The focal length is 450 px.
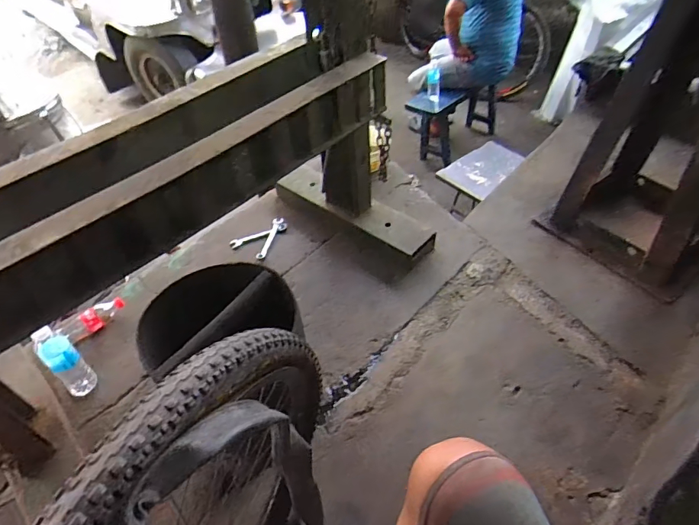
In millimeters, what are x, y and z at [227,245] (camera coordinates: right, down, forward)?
(-377, -53, 1392)

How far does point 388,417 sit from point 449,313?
342mm

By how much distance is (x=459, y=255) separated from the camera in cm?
131.2

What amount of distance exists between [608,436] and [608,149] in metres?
0.681

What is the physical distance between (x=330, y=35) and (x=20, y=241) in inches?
29.34

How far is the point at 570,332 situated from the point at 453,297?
295 millimetres

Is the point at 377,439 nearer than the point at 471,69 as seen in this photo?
Yes

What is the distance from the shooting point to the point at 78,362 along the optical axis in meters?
1.016

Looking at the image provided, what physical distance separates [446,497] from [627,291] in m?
1.084

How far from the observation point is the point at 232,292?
0.871 metres

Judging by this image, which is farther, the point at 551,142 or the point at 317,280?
the point at 551,142

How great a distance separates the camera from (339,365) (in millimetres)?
1094

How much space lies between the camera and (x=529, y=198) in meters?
1.523

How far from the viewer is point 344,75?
96.8cm

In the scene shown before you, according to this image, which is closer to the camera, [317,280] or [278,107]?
[278,107]

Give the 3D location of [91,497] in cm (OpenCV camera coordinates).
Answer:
(-18.2, 16.6, 31.9)

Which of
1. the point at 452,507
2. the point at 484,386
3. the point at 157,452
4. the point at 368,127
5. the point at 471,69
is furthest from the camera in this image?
the point at 471,69

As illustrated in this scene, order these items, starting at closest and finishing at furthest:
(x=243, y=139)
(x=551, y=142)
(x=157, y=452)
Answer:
(x=157, y=452), (x=243, y=139), (x=551, y=142)

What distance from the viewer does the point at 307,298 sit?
49.61 inches

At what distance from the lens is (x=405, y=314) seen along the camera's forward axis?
3.927 ft

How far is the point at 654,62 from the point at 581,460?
2.810 ft

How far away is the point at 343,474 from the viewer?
0.956 meters

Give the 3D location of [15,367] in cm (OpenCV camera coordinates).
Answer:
(-79.0, 24.8, 107.2)
